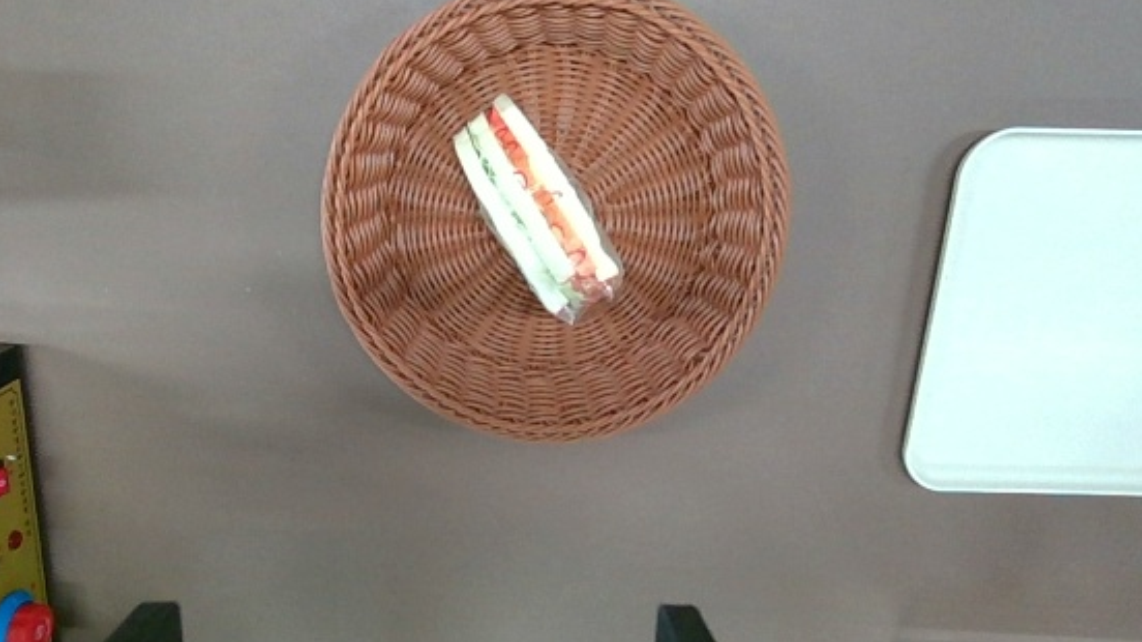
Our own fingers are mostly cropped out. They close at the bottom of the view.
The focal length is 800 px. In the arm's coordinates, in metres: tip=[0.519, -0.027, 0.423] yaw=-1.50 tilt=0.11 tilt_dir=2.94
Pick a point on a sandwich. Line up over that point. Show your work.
Sandwich: at (536, 210)
Where the gripper would land: (482, 273)
Error right in the image ≈ 0.035 m
Error up in the image ≈ 0.052 m
Image right, in the arm's axes = (cos(yaw), sin(yaw)) = (cos(-1.50), sin(-1.50)) = (0.071, -0.997)
Image up, in the arm's axes = (-sin(yaw), cos(yaw)) = (0.997, 0.071)
Move = error right · image right + error up · image up = 0.035 · (0.071, -0.997) + 0.052 · (0.997, 0.071) = (0.054, -0.031) m
Target = tip + move = (0.519, -0.027) + (0.054, -0.031) = (0.573, -0.058) m
Distance to move = √(0.054² + (-0.031)²) = 0.062 m
Lined up before moving (within 0.02 m)? 0.062 ≥ 0.02, so no
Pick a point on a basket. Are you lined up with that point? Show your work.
Basket: at (687, 338)
Where the gripper would land: (482, 273)
Error right in the image ≈ 0.139 m
Error up in the image ≈ -0.041 m
Image right, in the arm's axes = (cos(yaw), sin(yaw)) = (cos(-1.50), sin(-1.50)) = (0.071, -0.997)
Image up, in the arm's axes = (-sin(yaw), cos(yaw)) = (0.997, 0.071)
Move = error right · image right + error up · image up = 0.139 · (0.071, -0.997) + (-0.041) · (0.997, 0.071) = (-0.031, -0.141) m
Target = tip + move = (0.519, -0.027) + (-0.031, -0.141) = (0.488, -0.168) m
Distance to move = √((-0.031)² + (-0.141)²) = 0.144 m
Lined up (within 0.02 m)? 0.144 ≥ 0.02, so no
